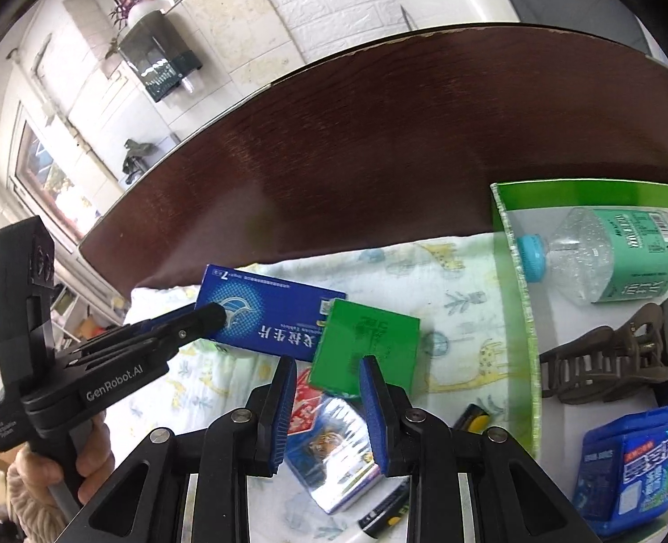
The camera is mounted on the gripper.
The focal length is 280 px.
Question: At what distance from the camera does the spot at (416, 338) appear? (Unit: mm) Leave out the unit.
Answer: 163

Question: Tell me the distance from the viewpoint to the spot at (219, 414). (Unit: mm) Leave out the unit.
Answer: 203

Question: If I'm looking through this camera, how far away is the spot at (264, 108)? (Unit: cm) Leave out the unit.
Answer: 15.0

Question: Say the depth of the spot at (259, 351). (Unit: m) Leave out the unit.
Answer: 0.178

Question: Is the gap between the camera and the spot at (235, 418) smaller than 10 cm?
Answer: yep

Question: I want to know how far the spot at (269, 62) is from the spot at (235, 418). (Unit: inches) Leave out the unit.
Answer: 28.8

